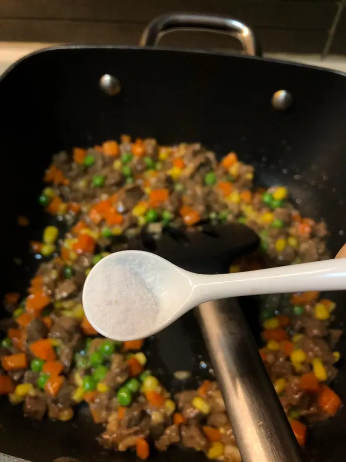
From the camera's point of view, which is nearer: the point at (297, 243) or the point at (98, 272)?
point at (98, 272)

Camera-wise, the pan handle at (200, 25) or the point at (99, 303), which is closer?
point at (99, 303)

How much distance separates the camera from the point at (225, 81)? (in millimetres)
583

